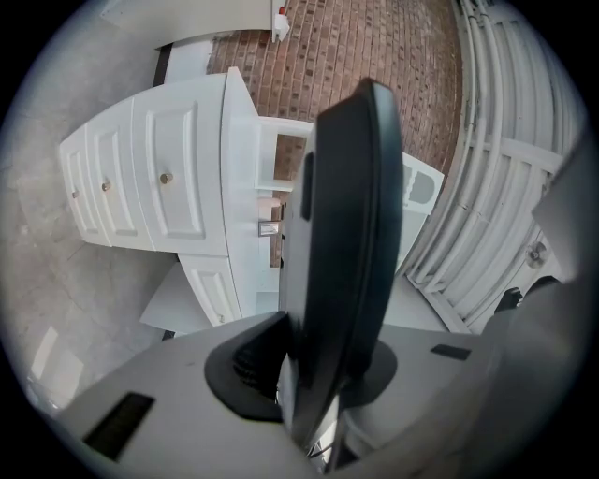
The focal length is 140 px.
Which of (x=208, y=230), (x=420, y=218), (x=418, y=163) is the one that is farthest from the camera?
(x=420, y=218)

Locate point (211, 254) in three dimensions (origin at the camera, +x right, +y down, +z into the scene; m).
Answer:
(-0.207, 0.039, 0.305)

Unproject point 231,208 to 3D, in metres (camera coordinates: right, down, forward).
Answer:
(-0.138, -0.064, 0.275)

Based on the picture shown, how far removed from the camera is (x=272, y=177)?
70.8 centimetres

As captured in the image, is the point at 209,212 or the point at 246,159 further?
the point at 246,159

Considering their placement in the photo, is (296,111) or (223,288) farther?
(296,111)

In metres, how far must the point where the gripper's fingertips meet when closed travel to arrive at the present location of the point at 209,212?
0.26

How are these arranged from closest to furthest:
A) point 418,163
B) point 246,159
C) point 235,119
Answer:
1. point 235,119
2. point 246,159
3. point 418,163

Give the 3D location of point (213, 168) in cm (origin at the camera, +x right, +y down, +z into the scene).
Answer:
(-14.9, -12.4, 21.4)

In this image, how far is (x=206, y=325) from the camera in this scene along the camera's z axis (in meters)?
0.61

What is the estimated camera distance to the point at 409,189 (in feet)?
2.08

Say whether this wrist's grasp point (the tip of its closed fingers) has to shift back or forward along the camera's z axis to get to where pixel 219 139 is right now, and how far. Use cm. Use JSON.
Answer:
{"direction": "forward", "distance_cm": 8.1}

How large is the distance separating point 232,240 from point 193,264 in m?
0.13

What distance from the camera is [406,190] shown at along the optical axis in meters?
0.64

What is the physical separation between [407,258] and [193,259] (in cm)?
194.7

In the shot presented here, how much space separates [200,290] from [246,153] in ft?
1.37

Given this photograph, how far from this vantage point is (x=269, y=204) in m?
0.70

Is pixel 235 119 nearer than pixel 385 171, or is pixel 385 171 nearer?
pixel 385 171

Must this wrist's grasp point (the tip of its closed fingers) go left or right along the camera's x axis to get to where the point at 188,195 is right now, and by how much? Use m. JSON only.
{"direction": "left", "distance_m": 0.220}

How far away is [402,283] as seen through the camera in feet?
4.92

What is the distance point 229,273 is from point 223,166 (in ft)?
0.84

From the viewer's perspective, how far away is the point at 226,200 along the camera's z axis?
0.828ft

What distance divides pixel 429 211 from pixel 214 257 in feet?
3.87

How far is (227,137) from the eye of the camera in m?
0.20

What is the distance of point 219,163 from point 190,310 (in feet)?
2.86

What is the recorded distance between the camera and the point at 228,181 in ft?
0.78

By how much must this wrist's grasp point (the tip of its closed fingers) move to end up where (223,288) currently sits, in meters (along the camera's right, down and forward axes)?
(-0.223, 0.091, 0.258)
